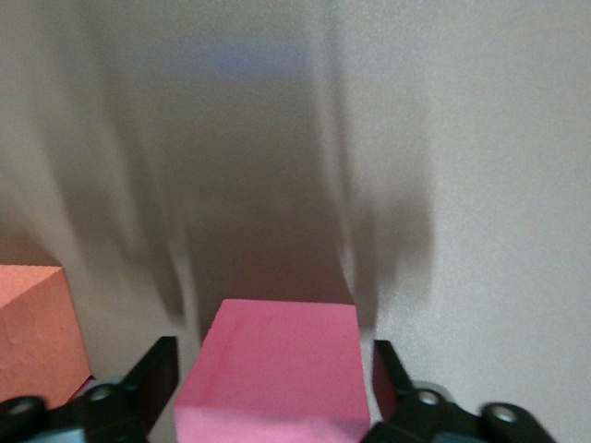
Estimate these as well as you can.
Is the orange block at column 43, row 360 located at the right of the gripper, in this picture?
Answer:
no
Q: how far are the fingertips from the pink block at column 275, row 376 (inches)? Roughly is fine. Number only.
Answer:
2
